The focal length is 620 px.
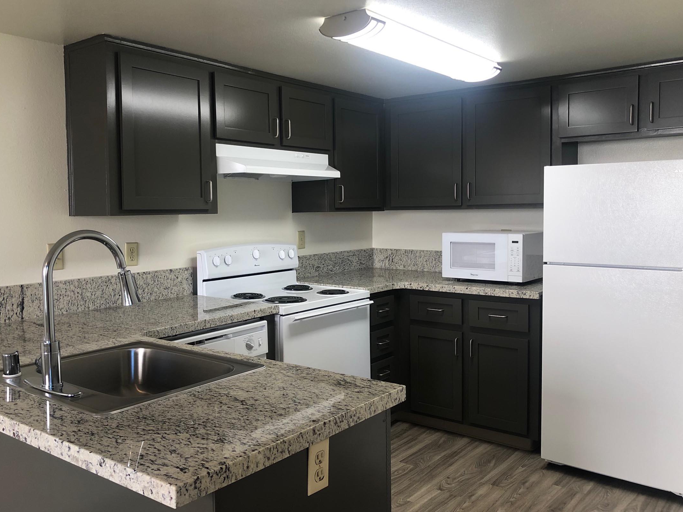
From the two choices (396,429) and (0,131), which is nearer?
(0,131)

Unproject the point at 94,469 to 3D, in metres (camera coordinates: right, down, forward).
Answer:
(-0.43, 0.37, 1.06)

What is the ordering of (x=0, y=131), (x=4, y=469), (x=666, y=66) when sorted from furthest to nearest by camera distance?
(x=666, y=66), (x=0, y=131), (x=4, y=469)

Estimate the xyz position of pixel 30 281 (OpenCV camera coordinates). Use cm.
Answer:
(-133, 11, 262)

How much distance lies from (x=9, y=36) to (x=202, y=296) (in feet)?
4.74

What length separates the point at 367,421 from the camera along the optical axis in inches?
57.7

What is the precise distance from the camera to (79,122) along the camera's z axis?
266 centimetres

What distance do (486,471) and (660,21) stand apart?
2172 millimetres

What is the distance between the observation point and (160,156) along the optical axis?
275 centimetres

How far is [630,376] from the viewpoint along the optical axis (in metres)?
2.83

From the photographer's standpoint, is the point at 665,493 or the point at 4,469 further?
the point at 665,493

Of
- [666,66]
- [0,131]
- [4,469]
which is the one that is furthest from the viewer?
[666,66]

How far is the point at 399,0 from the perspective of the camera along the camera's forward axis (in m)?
2.17

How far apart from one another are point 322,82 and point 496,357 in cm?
182

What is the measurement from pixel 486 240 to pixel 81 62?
88.3 inches

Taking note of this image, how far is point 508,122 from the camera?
11.9ft

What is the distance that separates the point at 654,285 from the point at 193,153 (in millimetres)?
2160

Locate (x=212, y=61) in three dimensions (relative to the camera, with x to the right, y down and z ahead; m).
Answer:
(-0.62, -0.94, 2.97)

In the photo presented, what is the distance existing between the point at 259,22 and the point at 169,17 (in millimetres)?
342

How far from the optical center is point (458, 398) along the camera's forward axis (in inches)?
139

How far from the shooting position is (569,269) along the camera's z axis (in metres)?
2.96

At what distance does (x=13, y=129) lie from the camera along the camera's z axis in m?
2.55

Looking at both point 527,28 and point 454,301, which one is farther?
point 454,301
